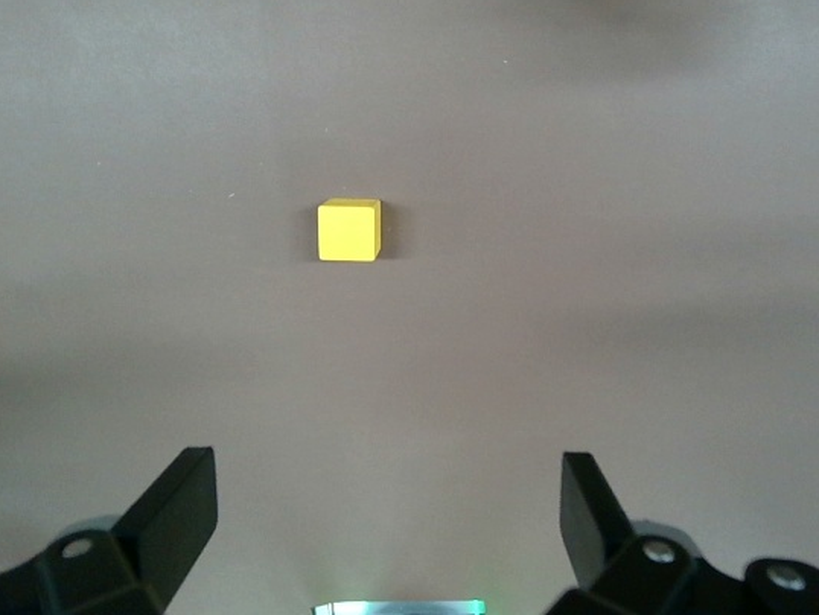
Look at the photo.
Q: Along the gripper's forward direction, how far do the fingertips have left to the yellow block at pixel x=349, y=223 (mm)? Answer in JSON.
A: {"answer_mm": 357}
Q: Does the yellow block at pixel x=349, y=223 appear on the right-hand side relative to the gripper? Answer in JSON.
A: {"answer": false}
